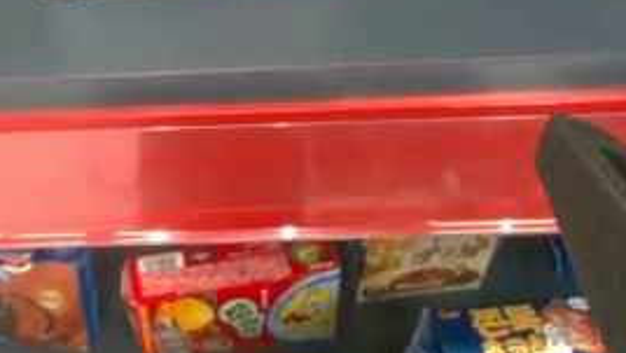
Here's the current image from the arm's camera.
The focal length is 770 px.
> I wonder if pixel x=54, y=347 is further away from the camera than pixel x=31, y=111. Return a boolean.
True
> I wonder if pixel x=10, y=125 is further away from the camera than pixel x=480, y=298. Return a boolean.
False
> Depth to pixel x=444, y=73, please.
Roughly 21.4 cm from the viewpoint.
